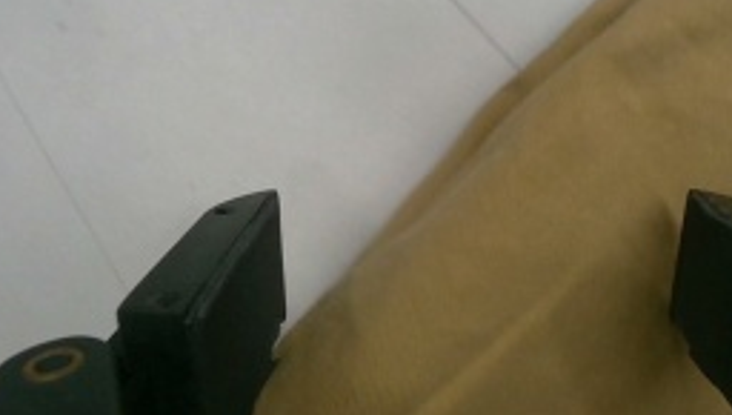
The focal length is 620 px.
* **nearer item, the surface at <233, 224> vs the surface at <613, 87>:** surface at <233, 224>
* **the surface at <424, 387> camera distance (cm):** 9
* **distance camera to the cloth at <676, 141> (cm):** 10
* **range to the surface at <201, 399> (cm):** 6
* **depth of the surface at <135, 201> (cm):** 13
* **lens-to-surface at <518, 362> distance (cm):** 9
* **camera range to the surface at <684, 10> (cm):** 11
